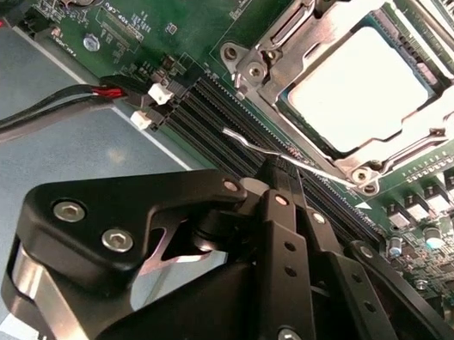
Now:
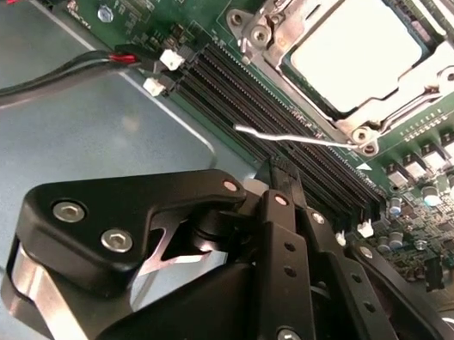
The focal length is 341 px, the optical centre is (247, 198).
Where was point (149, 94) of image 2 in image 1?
[136, 127]
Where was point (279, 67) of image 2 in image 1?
[275, 104]
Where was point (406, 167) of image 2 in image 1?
[407, 209]
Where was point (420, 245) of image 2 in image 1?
[420, 284]
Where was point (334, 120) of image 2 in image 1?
[333, 159]
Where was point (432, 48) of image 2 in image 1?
[438, 91]
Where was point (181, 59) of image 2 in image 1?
[171, 94]
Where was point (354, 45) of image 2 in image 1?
[356, 86]
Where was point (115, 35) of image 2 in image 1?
[102, 64]
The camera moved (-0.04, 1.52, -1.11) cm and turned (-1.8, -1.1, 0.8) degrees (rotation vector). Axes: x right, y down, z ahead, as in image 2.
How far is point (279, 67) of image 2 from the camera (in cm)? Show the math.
In image 1: (275, 104)
Lens distortion: small
Corrected for the turn = (275, 104) rotated by (1.8, 1.1, -0.8) degrees = (280, 92)
Parallax in y = 92 - 67 = 25 px
Pixels from centre = 92 - 198 = -106 px
Depth = (focal length * move down - pixels from centre * move ahead) / parallax = (341 * 1.52 - (-106) * (-1.11)) / 25 = (518.32 - 117.66) / 25 = 400.66 / 25 = 16.0 cm
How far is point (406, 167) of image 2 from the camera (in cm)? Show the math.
In image 1: (407, 209)
Lens distortion: small
Corrected for the turn = (407, 209) rotated by (1.8, 1.1, -0.8) degrees = (415, 196)
Parallax in y = 196 - 167 = 29 px
Pixels from centre = 196 - 198 = -2 px
Depth = (focal length * move down - pixels from centre * move ahead) / parallax = (341 * 1.52 - (-2) * (-1.11)) / 29 = (518.32 - 2.22) / 29 = 516.1 / 29 = 17.8 cm
